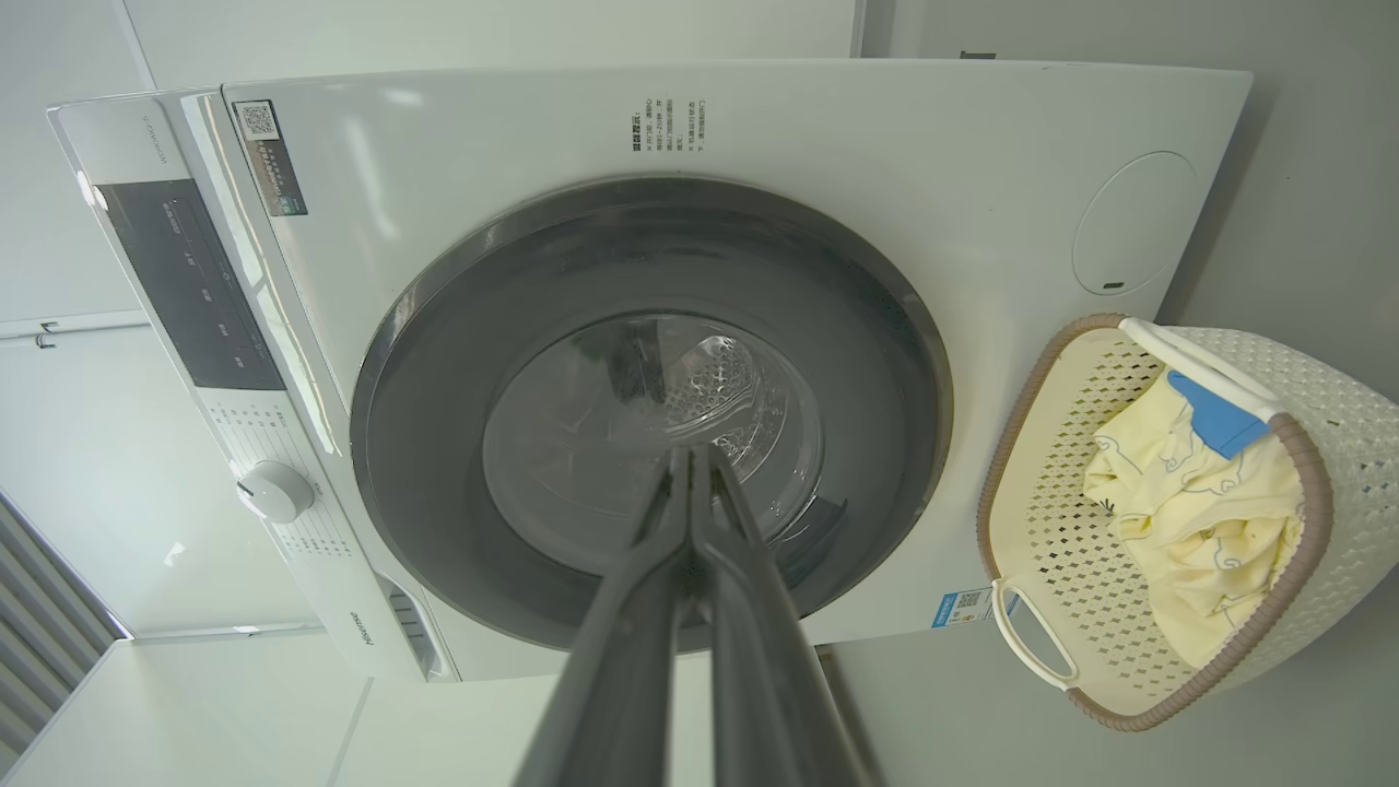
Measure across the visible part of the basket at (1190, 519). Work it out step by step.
Real size ~ 30.2 cm
Edge pixels: (1106, 725), (1265, 339)
Apparent size = sqrt((1265 - 1106)**2 + (725 - 339)**2) = 417 px
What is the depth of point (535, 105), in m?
0.319
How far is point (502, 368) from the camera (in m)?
0.403
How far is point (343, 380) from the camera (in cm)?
39.3
